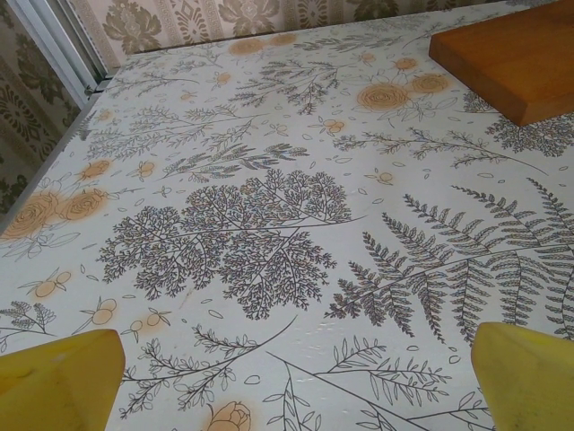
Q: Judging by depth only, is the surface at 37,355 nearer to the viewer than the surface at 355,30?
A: Yes.
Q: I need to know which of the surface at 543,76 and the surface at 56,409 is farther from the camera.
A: surface at 543,76
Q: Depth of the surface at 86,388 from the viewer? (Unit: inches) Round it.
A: 3
